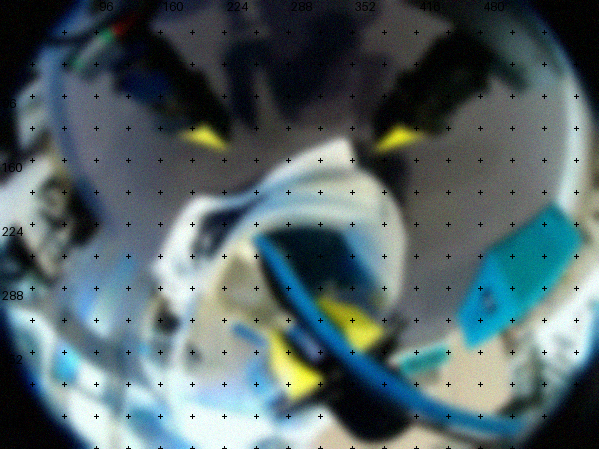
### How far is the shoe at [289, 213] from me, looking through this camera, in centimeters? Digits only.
11.0

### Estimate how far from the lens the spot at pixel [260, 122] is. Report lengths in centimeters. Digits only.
15.0

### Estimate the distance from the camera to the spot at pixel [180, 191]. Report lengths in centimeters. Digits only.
19.4

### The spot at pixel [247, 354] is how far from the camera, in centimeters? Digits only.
202.4

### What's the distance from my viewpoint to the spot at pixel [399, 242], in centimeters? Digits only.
10.1

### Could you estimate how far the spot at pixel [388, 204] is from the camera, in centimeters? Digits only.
11.1

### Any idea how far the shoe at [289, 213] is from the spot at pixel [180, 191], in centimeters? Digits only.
15.8

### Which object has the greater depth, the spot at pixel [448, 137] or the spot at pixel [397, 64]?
spot at pixel [448, 137]

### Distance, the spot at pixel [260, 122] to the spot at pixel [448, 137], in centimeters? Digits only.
18.0

